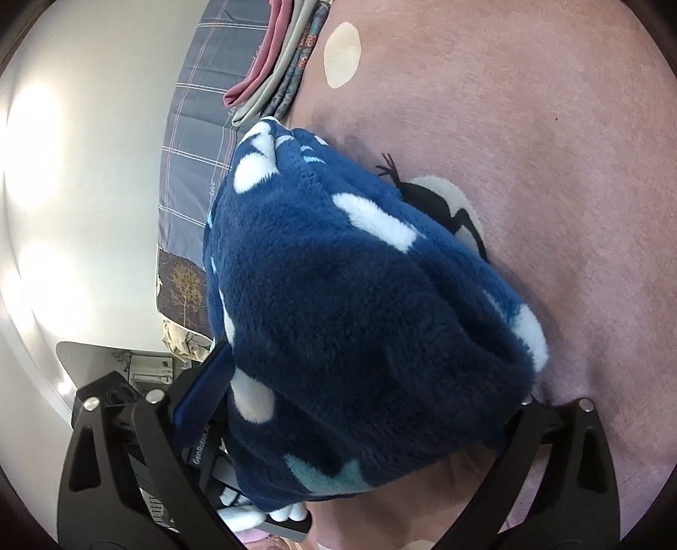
**What's the camera's distance to the spot at (310, 153)?**
0.145 metres.

**What's the camera's distance to the spot at (391, 160)?**
0.135 metres.

**What's the camera's distance to the spot at (424, 370)?**
0.062 metres.

**What's the camera's distance to the spot at (245, 94)?**
0.275 metres.

**What's the camera's distance to the spot at (370, 126)?**
0.148 metres.

**What's the camera's distance to the spot at (342, 242)?**
0.083 metres.

